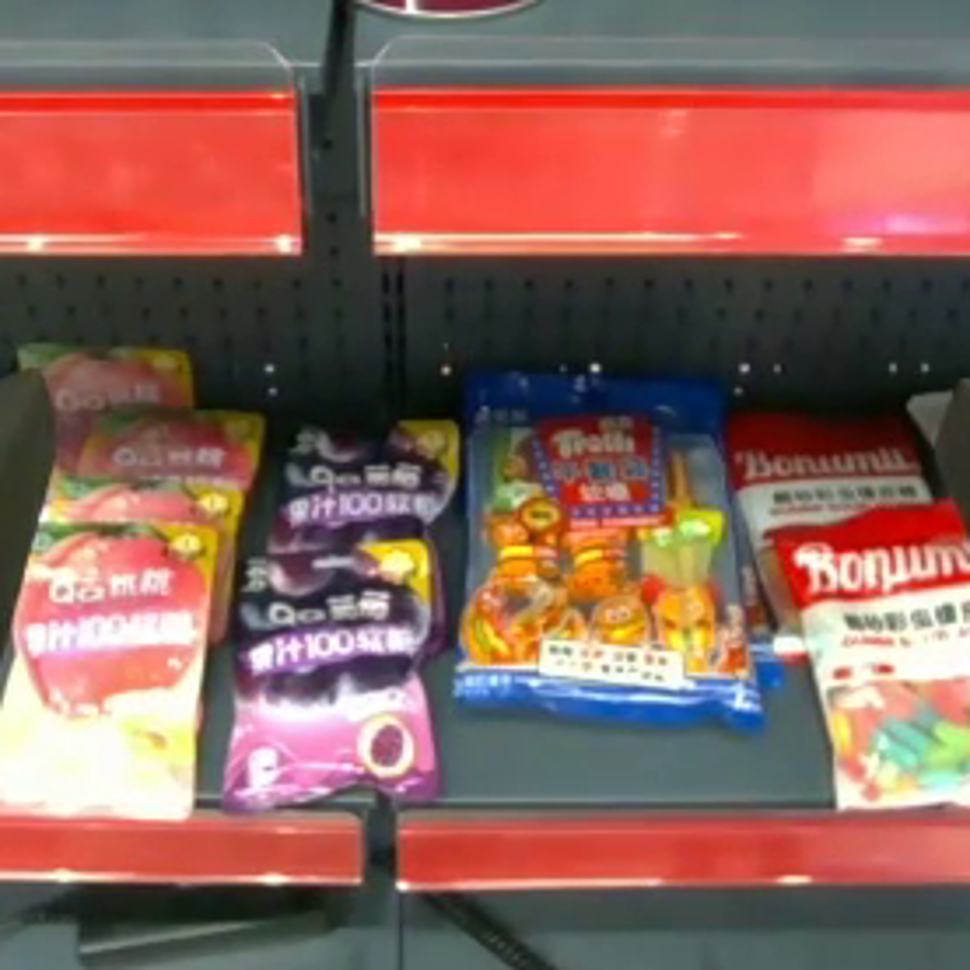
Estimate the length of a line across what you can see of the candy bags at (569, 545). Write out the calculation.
True size ~ 15.4 cm
Edges: (468, 542), (737, 552)
Size in the image = sqrt((737 - 468)**2 + (552 - 542)**2) = 269 px
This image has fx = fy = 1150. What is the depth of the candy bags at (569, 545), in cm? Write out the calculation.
Distance = focal length * true size / size in the image = 1150 * 15.4 / 269 = 65.8 cm
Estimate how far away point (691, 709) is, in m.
0.601
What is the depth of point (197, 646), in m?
0.620
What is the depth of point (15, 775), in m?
0.595
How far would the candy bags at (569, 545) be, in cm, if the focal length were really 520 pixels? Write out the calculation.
Distance = focal length * true size / size in the image = 520 * 15.4 / 269 = 29.8 cm
